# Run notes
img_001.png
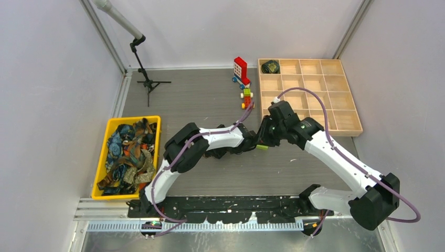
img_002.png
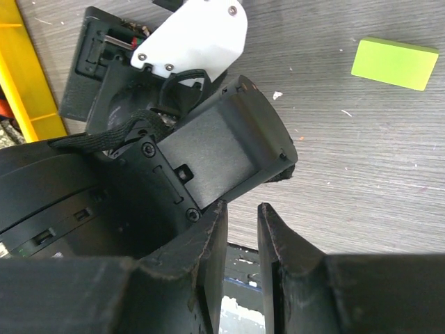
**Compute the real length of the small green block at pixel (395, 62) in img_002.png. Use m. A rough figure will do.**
Maybe 0.05 metres.

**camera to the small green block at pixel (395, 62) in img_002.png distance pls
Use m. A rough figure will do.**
The camera is 0.20 metres from the small green block at pixel (395, 62) in img_002.png.

